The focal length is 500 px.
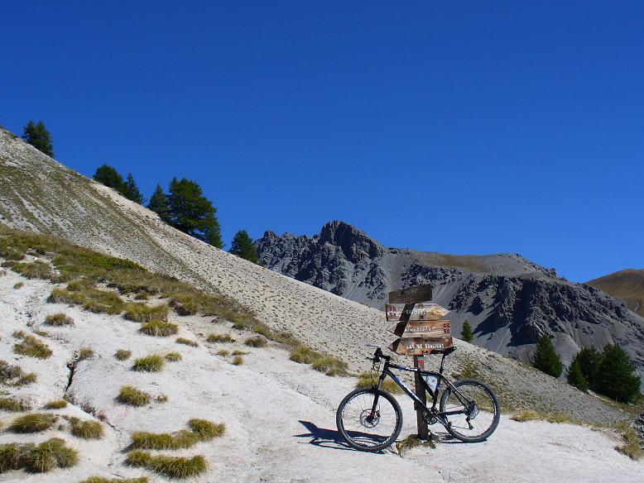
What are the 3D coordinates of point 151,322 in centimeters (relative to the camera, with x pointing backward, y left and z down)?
(-1652, 562, 266)

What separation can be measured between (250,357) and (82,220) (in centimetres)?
4412

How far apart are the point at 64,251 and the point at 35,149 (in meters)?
57.9

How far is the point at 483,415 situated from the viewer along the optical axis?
10.9 meters

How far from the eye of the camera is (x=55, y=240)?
1120 inches

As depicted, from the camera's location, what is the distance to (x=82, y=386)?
11.9m

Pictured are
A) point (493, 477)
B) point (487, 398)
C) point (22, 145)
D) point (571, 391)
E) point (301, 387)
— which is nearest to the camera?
point (493, 477)

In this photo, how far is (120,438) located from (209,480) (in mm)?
2381

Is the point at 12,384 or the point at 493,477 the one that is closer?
the point at 493,477

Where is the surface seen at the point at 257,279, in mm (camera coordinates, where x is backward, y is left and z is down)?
(-54596, 6989, 4112)

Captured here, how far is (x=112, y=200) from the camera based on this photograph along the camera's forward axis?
66.7 meters

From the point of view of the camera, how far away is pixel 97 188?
6965 cm

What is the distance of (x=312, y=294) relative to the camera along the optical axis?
182 ft

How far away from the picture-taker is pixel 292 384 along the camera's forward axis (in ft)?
46.3

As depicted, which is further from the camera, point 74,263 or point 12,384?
point 74,263

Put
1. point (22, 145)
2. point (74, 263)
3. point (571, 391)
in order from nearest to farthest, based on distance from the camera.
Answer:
point (74, 263) < point (571, 391) < point (22, 145)

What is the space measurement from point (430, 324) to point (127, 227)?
5322 cm

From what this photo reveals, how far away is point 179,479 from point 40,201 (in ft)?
178

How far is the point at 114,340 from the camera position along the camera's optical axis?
48.6ft

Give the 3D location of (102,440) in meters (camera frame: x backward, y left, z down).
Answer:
(-9.54, 4.15, 3.76)

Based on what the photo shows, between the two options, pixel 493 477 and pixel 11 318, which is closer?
pixel 493 477

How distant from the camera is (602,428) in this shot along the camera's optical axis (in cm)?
1222

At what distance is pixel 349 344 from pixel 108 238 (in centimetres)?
2801
